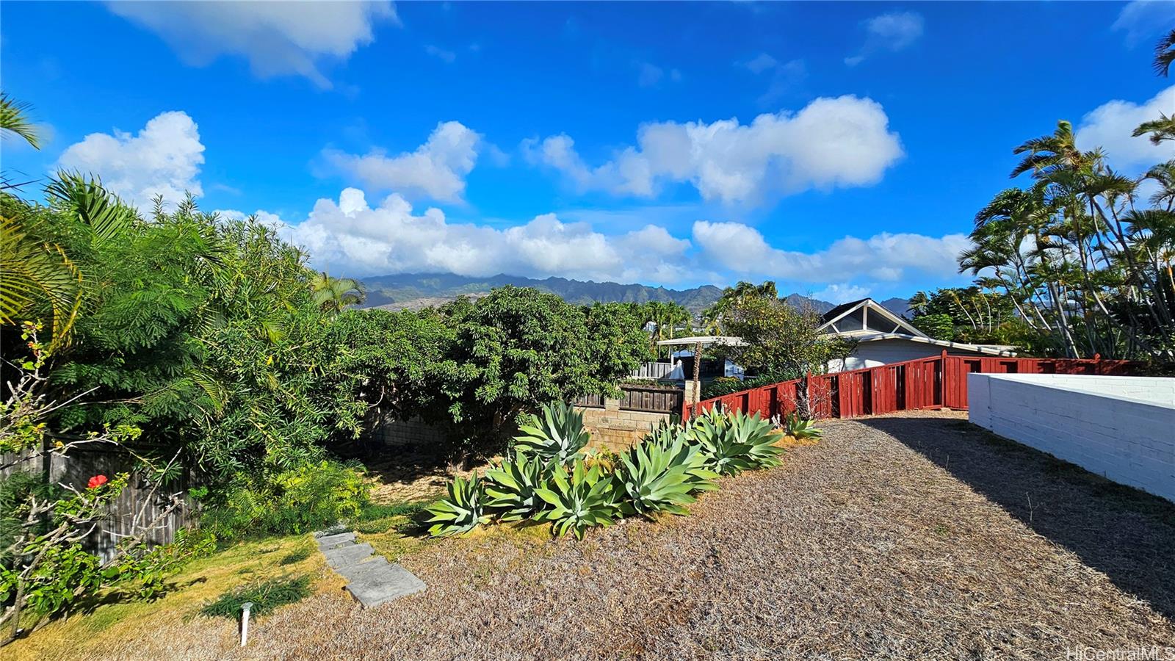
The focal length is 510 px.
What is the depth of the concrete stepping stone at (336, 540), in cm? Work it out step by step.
Endpoints: (317, 545), (355, 535)
Physical size ≈ 42.7 cm
Size in the image = √((355 − 317)² + (545 − 535)²) = 39 px
Distance = focal length × physical size ÷ size in the image = 510 × 42.7 ÷ 39 = 558.4 cm
